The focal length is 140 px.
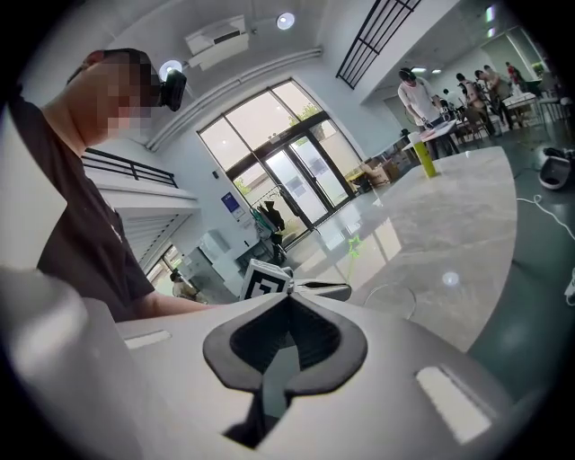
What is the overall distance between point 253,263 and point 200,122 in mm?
4689

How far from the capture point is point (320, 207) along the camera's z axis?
143.66 inches

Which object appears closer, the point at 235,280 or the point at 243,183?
the point at 235,280

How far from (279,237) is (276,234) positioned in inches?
5.19

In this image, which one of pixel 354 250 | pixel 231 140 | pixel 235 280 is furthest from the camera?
pixel 231 140

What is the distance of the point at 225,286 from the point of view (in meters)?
2.854

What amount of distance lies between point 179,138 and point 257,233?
359.4cm

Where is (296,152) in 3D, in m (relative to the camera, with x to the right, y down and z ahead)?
(0.195, -2.039, 3.442)

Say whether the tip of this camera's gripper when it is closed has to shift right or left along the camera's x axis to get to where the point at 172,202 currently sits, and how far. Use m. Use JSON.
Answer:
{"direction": "left", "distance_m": 2.267}

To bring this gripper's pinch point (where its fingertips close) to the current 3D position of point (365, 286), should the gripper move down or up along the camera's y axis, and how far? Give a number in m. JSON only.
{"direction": "down", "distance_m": 0.108}

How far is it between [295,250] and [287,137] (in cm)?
304.0

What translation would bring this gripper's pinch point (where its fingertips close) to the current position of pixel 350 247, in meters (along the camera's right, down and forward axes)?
(0.261, 0.034, 0.428)

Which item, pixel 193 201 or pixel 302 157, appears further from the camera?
pixel 302 157

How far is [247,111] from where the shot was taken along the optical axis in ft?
10.437

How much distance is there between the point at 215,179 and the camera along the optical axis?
3076 mm

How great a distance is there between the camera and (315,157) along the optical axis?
350.2 centimetres

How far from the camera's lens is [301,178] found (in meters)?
3.531

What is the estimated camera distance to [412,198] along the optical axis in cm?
47.7

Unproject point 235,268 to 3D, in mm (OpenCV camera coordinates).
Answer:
(-1241, 956, 2927)

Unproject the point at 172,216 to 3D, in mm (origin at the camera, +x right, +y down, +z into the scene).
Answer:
(-2992, -246, 2810)

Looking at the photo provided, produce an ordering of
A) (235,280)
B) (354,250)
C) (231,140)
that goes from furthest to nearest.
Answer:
1. (231,140)
2. (235,280)
3. (354,250)

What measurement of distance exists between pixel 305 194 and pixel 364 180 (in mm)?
1686

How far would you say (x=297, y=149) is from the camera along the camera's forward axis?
3436mm

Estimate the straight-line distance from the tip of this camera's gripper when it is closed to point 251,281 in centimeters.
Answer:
11.0

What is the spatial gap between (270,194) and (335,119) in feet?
9.753

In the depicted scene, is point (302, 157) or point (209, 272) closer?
point (209, 272)

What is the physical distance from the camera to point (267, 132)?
130.01 inches
